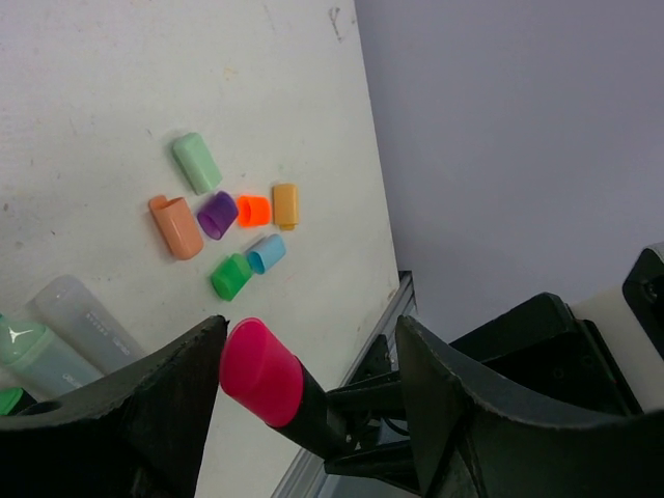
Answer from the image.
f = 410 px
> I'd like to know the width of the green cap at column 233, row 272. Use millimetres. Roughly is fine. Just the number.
34
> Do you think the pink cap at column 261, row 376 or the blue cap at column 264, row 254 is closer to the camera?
pink cap
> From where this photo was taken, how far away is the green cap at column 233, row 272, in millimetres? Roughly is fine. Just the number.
322
